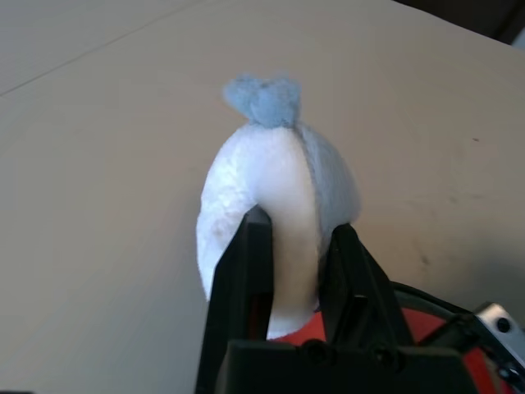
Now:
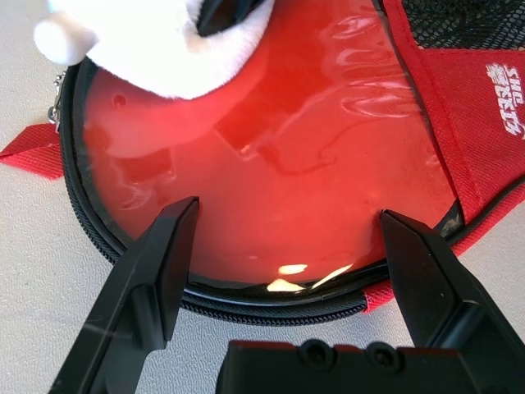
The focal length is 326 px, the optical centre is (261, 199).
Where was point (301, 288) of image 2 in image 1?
out of view
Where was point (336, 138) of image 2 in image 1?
out of view
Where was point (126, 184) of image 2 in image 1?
out of view
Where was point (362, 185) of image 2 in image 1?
out of view
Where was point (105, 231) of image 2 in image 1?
out of view
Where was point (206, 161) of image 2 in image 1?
out of view
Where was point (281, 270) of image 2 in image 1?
out of view
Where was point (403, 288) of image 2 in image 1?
on the gripper
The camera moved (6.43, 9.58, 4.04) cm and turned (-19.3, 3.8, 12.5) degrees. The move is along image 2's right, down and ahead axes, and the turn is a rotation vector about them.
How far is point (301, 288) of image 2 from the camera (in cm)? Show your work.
In image 1: out of view, so can't triangulate
Estimated depth ≈ 13.0 cm
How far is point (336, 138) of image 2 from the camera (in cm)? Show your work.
In image 1: out of view, so can't triangulate
Estimated depth ≈ 15.0 cm
